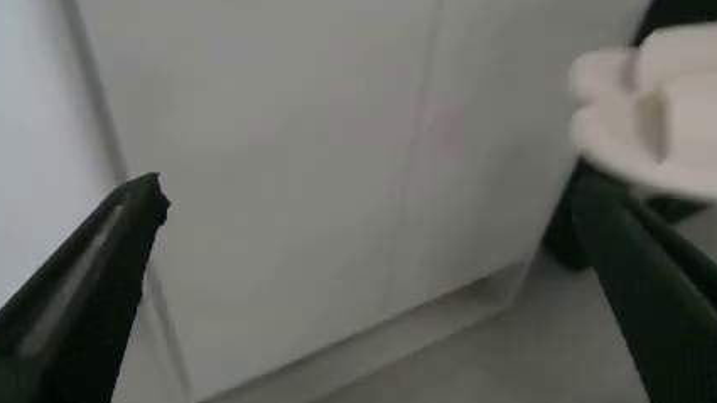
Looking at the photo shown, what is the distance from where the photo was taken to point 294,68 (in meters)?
0.288

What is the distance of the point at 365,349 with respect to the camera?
0.632 meters

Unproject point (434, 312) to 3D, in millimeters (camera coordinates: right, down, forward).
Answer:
(92, 137, 679)

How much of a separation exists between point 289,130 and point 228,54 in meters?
0.064

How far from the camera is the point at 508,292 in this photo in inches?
26.47

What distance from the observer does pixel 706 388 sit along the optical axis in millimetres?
85

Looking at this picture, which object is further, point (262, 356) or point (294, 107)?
point (262, 356)

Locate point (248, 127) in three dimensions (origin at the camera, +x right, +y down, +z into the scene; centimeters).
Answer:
(-6.0, -4.0, 29.4)

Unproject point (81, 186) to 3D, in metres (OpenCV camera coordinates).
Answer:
(-0.261, -0.014, 0.502)

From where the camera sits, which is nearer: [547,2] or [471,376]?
[547,2]

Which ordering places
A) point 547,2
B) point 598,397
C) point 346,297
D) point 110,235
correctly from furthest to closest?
point 598,397, point 346,297, point 547,2, point 110,235

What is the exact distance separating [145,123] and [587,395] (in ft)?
1.920

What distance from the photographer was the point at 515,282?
653 mm

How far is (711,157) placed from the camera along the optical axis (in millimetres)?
200

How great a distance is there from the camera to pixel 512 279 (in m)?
0.654

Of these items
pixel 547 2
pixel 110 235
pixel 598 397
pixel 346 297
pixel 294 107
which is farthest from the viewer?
pixel 598 397

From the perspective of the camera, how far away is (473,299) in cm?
69.9

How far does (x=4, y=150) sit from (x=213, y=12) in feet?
1.005

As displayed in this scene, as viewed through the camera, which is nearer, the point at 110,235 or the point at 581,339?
the point at 110,235

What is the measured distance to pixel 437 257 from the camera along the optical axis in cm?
51.2

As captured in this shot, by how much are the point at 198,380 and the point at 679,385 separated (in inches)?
15.50

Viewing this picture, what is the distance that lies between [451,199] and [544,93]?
4.32 inches

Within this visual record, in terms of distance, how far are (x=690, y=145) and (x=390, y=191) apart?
0.736 ft
